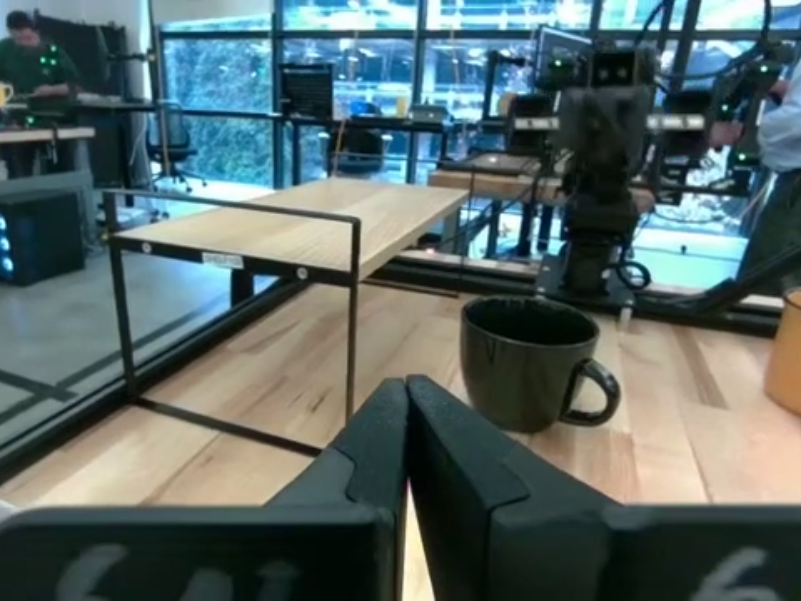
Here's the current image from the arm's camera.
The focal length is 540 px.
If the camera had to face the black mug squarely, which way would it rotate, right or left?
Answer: Right
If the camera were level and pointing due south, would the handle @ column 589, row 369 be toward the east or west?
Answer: West
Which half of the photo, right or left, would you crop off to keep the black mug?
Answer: Left
